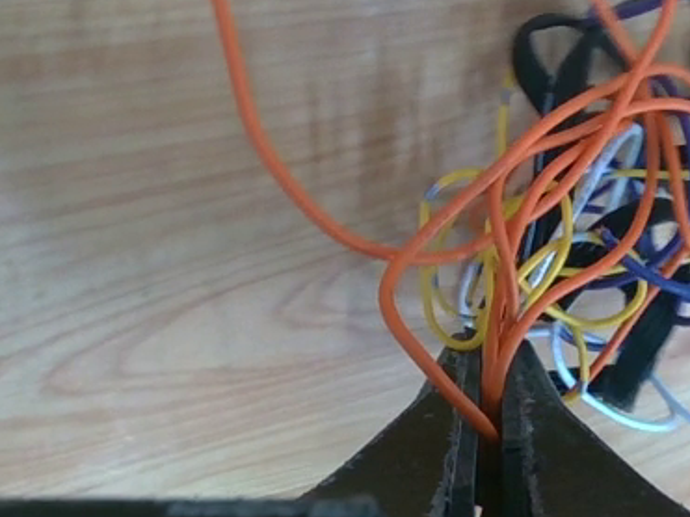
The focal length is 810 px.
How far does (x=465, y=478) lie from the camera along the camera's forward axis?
0.272 ft

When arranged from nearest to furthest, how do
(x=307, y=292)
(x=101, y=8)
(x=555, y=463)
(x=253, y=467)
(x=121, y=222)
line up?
1. (x=555, y=463)
2. (x=101, y=8)
3. (x=121, y=222)
4. (x=307, y=292)
5. (x=253, y=467)

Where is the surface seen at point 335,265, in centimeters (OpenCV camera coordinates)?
(-0.1, 0.1, 16.5)

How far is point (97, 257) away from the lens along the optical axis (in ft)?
0.48

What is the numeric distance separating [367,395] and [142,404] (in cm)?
5.0

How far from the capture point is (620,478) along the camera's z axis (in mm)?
80

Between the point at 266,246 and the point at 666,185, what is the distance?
0.263ft

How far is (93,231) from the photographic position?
0.469 feet

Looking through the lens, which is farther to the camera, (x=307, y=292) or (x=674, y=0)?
(x=307, y=292)

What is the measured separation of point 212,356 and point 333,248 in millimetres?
32

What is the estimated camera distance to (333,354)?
0.18 metres

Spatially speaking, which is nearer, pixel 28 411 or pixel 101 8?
pixel 101 8

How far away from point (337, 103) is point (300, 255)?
0.03 metres

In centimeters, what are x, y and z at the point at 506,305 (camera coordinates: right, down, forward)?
(2.6, 0.8, 12.5)

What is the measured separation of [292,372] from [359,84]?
0.07 metres

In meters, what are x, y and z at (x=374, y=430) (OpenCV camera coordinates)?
(0.008, 0.042, 0.198)

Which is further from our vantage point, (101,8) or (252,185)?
(252,185)

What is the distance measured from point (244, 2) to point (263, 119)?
0.066 feet

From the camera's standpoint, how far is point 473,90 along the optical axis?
0.15 meters

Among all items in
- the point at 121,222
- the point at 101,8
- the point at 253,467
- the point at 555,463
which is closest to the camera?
the point at 555,463

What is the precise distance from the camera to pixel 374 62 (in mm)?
142

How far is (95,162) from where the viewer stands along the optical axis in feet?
0.45

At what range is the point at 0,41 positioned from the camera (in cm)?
12.2
